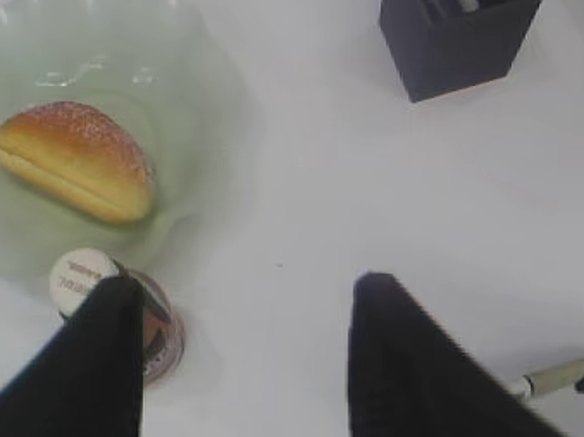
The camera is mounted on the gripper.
the bread distance from fingertips (centimetres): 42.8
TCP approach offset of the pen holder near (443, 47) (centimetres): 40.9
the pen holder left or right of hand: right
